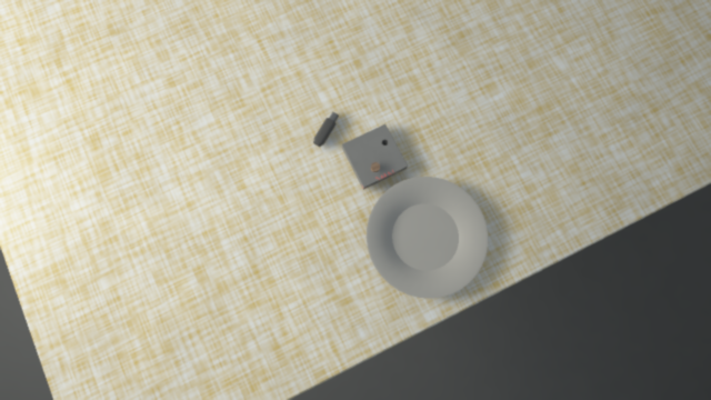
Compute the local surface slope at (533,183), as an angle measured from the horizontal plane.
about 0°
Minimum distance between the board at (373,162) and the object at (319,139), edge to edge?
about 2.1 cm
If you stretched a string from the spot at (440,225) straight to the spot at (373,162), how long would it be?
about 11.5 cm
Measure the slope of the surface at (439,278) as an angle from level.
about 22°
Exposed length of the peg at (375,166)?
about 0.7 cm
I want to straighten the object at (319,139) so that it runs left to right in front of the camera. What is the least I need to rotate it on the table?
about 60°
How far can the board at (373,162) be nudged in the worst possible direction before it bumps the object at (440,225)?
about 1.4 cm
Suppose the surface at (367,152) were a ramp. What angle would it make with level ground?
about 0°
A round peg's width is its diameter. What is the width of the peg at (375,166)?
about 1.1 cm
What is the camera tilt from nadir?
about 10°
